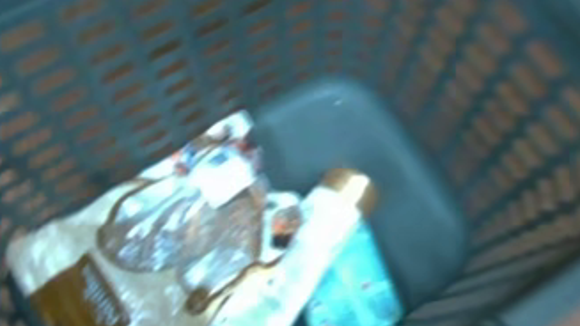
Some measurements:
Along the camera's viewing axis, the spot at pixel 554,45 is 330 mm out.
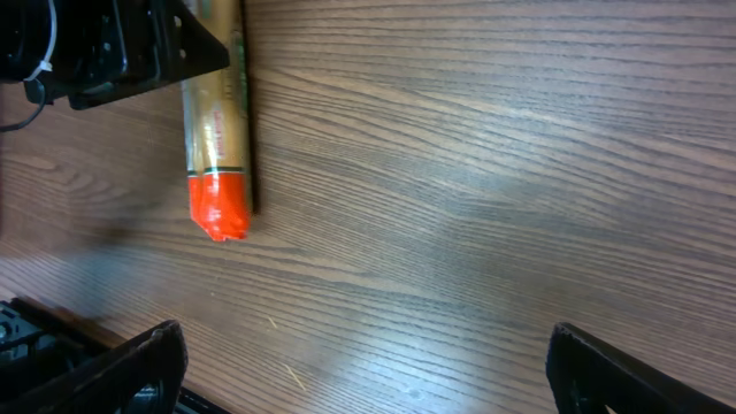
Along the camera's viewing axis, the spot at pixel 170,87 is 401 mm out.
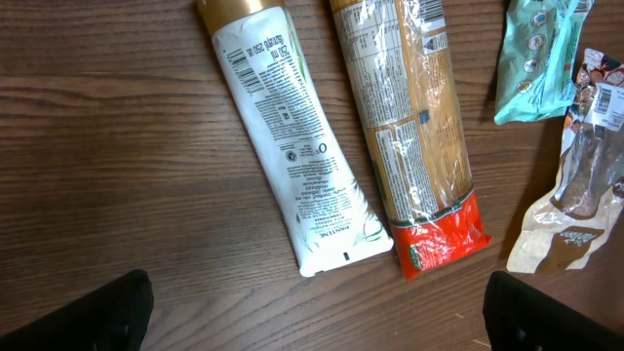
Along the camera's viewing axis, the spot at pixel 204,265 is 234 mm out.
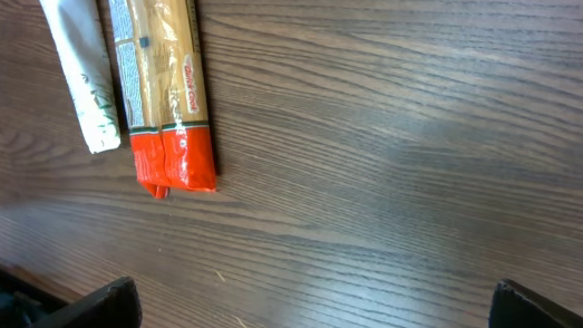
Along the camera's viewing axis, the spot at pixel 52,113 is 435 mm out.
